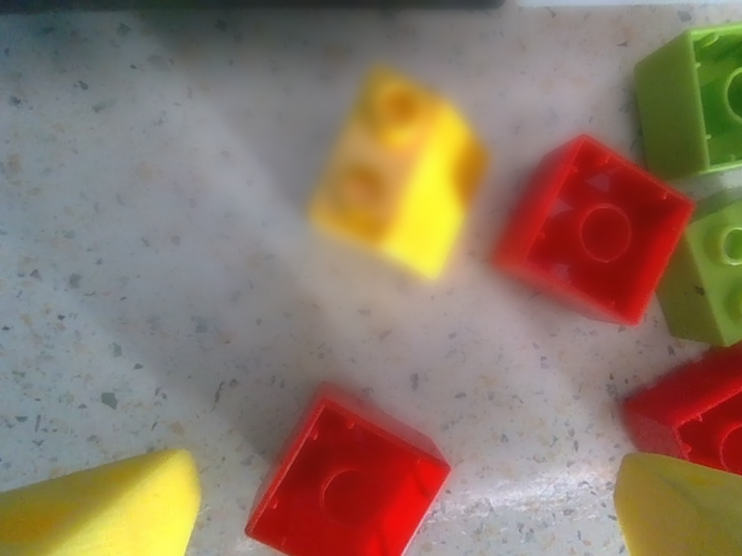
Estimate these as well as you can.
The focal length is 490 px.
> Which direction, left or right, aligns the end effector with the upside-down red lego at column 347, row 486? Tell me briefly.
That's left.
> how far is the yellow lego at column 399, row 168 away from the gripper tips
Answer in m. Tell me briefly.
approx 0.059 m
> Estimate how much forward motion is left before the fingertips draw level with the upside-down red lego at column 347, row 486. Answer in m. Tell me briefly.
0.010 m.
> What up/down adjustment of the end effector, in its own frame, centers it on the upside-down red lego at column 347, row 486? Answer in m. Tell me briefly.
0.015 m down relative to the gripper axis.
